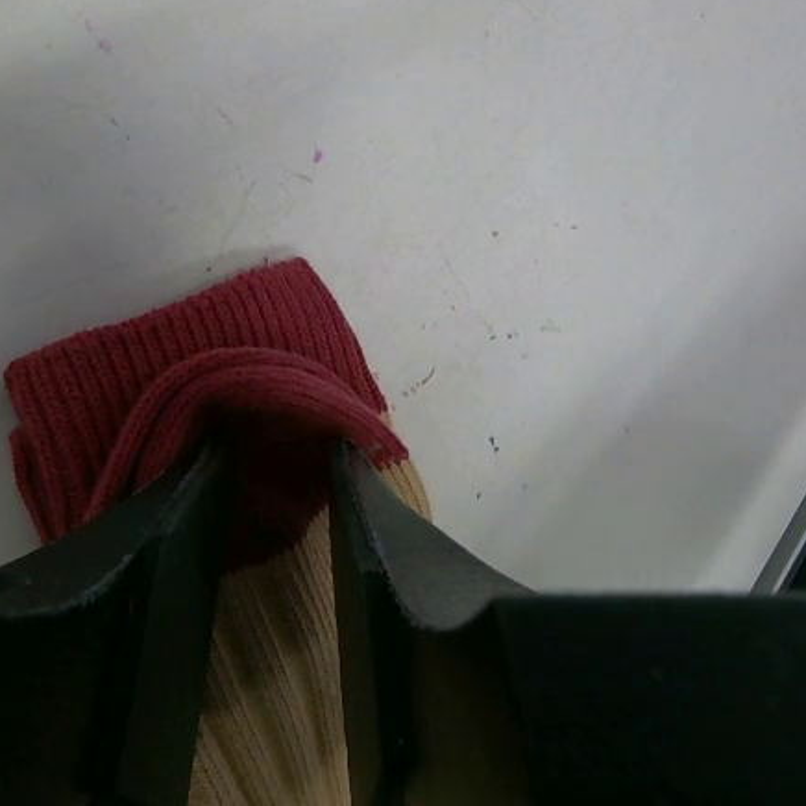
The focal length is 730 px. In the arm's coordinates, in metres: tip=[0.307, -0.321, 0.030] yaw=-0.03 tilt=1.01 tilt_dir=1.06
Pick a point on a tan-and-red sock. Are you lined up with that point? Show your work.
Tan-and-red sock: at (200, 385)
Where the gripper would land, going straight down: (275, 453)
Gap right in the image: about -0.018 m
Gap up in the image: about 0.014 m
Image right, in the arm's axes = (cos(yaw), sin(yaw)) = (cos(-0.03), sin(-0.03)) = (1.000, -0.030)
Image up, in the arm's axes = (-sin(yaw), cos(yaw)) = (0.030, 1.000)
Move = gap right * image right + gap up * image up = -0.018 * (1.000, -0.030) + 0.014 * (0.030, 1.000) = (-0.018, 0.015) m
New position = tip + move = (0.307, -0.321) + (-0.018, 0.015) = (0.289, -0.306) m
Distance to move = sqrt((-0.018)^2 + 0.015^2) = 0.023 m
Lined up (within 0.02 m)? 0.023 >= 0.02, so no
